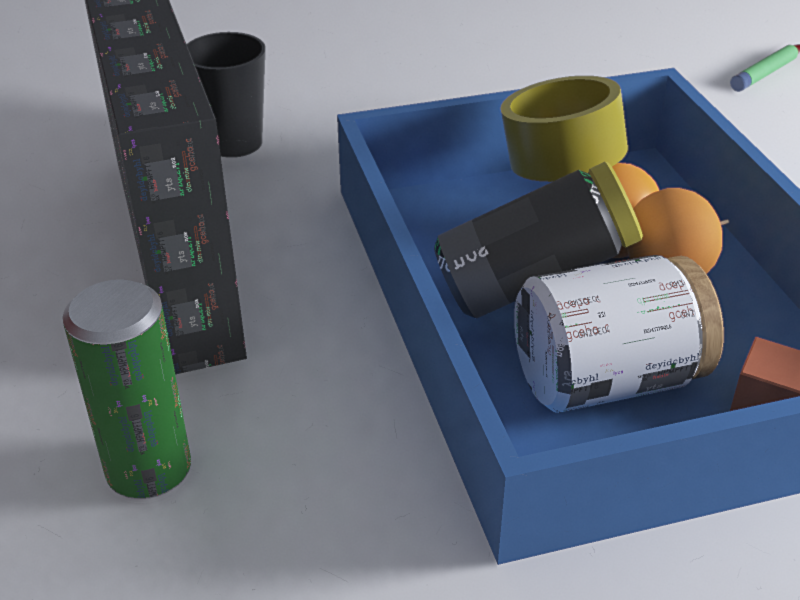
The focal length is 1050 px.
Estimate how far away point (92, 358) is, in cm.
56.3
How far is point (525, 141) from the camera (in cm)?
78.5
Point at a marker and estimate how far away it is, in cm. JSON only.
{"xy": [764, 67], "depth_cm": 104.2}
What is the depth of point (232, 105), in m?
0.904
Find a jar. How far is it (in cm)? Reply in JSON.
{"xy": [617, 330], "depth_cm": 63.9}
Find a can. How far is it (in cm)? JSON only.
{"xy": [129, 386], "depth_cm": 57.7}
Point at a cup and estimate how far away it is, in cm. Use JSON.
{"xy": [233, 87], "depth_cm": 89.2}
